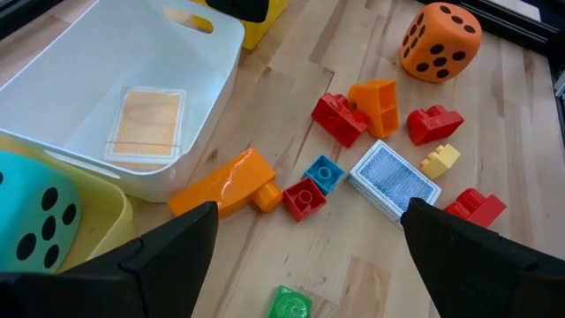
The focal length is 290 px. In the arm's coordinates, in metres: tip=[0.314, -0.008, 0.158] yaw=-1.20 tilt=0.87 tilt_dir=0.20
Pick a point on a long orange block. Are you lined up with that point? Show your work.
Long orange block: pixel (223, 184)
Spot straight below the gripper: (258, 273)
Gap right in the image ≈ -0.038 m
Gap up in the image ≈ 0.073 m
Image right, in the arm's axes = (cos(yaw), sin(yaw)) = (cos(-1.20), sin(-1.20)) = (0.362, -0.932)
Image up, in the arm's axes = (-sin(yaw), cos(yaw)) = (0.932, 0.362)
Move = gap right × image right + gap up × image up = -0.038 × (0.362, -0.932) + 0.073 × (0.932, 0.362) = (0.054, 0.062) m
New position = tip + move = (0.314, -0.008) + (0.054, 0.062) = (0.368, 0.054) m
Distance to move = √(0.054² + 0.062²) = 0.082 m
Lined up (within 0.02 m)? 0.082 ≥ 0.02, so no
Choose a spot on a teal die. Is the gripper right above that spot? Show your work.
Teal die: pixel (35, 220)
Spot straight below the gripper: (258, 273)
Gap right in the image ≈ -0.158 m
Gap up in the image ≈ 0.021 m
Image right, in the arm's axes = (cos(yaw), sin(yaw)) = (cos(-1.20), sin(-1.20)) = (0.362, -0.932)
Image up, in the arm's axes = (-sin(yaw), cos(yaw)) = (0.932, 0.362)
Move = gap right × image right + gap up × image up = -0.158 × (0.362, -0.932) + 0.021 × (0.932, 0.362) = (-0.038, 0.155) m
New position = tip + move = (0.314, -0.008) + (-0.038, 0.155) = (0.276, 0.147) m
Distance to move = √((-0.038)² + 0.155²) = 0.160 m
Lined up (within 0.02 m)? 0.160 ≥ 0.02, so no
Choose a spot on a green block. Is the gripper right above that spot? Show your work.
Green block: pixel (290, 304)
Spot straight below the gripper: (258, 273)
Gap right in the image ≈ 0.022 m
Gap up in the image ≈ -0.026 m
Image right, in the arm's axes = (cos(yaw), sin(yaw)) = (cos(-1.20), sin(-1.20)) = (0.362, -0.932)
Image up, in the arm's axes = (-sin(yaw), cos(yaw)) = (0.932, 0.362)
Move = gap right × image right + gap up × image up = 0.022 × (0.362, -0.932) + (-0.026) × (0.932, 0.362) = (-0.016, -0.030) m
New position = tip + move = (0.314, -0.008) + (-0.016, -0.030) = (0.298, -0.038) m
Distance to move = √((-0.016)² + (-0.030)²) = 0.034 m
Lined up (within 0.02 m)? 0.034 ≥ 0.02, so no
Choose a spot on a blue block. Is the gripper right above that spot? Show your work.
Blue block: pixel (324, 170)
Spot straight below the gripper: (258, 273)
Gap right in the image ≈ 0.063 m
Gap up in the image ≈ 0.101 m
Image right, in the arm's axes = (cos(yaw), sin(yaw)) = (cos(-1.20), sin(-1.20)) = (0.362, -0.932)
Image up, in the arm's axes = (-sin(yaw), cos(yaw)) = (0.932, 0.362)
Move = gap right × image right + gap up × image up = 0.063 × (0.362, -0.932) + 0.101 × (0.932, 0.362) = (0.117, -0.022) m
New position = tip + move = (0.314, -0.008) + (0.117, -0.022) = (0.431, -0.030) m
Distance to move = √(0.117² + (-0.022)²) = 0.119 m
Lined up (within 0.02 m)? 0.119 ≥ 0.02, so no
